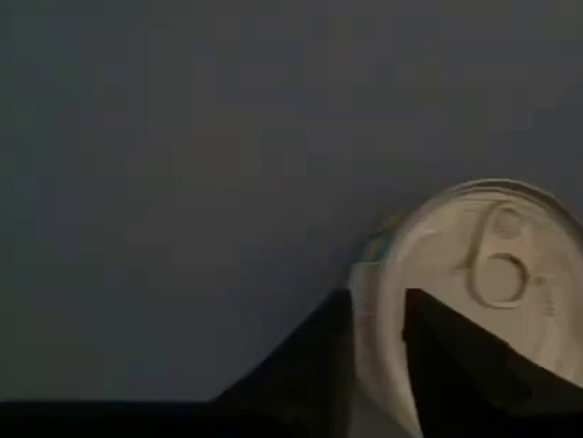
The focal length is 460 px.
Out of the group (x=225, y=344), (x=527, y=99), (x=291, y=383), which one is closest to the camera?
(x=291, y=383)

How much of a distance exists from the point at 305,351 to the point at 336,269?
86 mm

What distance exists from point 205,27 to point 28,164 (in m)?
0.07

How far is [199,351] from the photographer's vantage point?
14.6cm

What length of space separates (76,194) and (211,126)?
4.6cm

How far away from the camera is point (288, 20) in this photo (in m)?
0.16

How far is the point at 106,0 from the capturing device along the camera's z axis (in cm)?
15.3

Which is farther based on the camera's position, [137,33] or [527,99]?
[527,99]

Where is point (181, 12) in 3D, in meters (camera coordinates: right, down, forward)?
(-0.036, -0.069, 0.158)

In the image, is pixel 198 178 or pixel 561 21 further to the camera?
pixel 561 21

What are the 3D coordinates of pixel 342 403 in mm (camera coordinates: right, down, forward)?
(8, 29, 72)

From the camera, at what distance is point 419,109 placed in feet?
0.56

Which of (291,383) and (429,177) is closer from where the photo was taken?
(291,383)

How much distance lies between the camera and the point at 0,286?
0.455 ft

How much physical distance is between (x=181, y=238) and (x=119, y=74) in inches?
2.18

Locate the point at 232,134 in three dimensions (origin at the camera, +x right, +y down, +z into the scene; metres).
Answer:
(-0.019, -0.028, 0.156)

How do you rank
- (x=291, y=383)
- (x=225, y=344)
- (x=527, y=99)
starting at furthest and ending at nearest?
(x=527, y=99)
(x=225, y=344)
(x=291, y=383)

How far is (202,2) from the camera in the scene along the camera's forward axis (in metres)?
0.16

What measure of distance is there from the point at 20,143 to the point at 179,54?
55 mm

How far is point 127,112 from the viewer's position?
151 millimetres

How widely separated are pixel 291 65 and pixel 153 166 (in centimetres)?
5.8

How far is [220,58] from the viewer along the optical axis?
158 mm

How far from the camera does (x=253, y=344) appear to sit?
0.15 m
